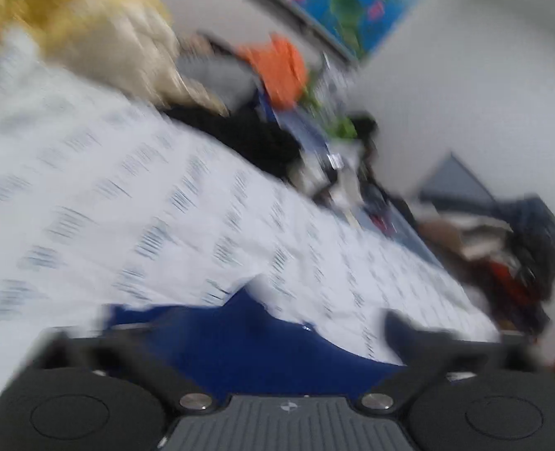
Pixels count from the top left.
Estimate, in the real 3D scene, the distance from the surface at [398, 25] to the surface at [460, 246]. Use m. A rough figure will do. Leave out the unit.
1.9

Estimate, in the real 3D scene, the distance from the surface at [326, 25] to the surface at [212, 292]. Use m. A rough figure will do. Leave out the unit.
2.3

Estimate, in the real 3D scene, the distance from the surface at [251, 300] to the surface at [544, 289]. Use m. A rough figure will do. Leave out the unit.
1.9

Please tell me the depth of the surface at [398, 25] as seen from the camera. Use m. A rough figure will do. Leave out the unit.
2.1

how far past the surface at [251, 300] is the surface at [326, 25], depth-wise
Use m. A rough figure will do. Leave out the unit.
1.6

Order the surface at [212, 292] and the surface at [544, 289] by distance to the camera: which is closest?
surface at [212, 292]

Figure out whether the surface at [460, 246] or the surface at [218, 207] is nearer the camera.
surface at [218, 207]

